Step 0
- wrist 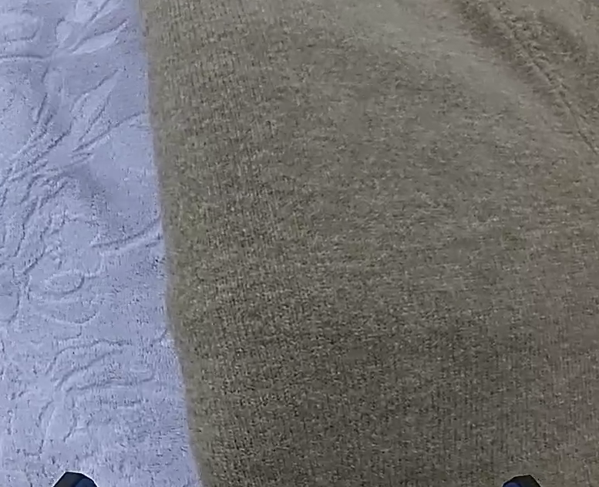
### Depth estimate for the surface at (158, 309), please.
16.3 cm.

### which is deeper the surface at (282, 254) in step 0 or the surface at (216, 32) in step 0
The surface at (216, 32) in step 0.

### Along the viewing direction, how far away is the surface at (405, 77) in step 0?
14.8 cm.

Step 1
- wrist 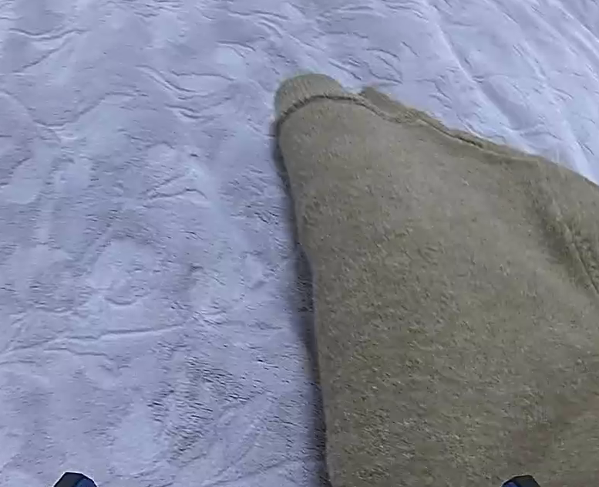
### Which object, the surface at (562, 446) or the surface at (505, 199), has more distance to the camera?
The surface at (505, 199).

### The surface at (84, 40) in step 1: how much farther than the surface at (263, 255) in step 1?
5.2 cm.

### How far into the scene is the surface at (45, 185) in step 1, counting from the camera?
22.8 cm.

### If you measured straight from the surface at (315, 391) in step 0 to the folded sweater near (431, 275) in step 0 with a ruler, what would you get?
4.4 cm.

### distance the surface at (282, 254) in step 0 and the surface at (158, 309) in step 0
6.5 cm.

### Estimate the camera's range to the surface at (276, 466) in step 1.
18.3 cm.

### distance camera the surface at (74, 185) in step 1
23.1 cm.

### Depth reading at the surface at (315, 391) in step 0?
11.2 cm.

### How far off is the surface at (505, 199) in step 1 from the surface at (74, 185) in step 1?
24.2 cm.

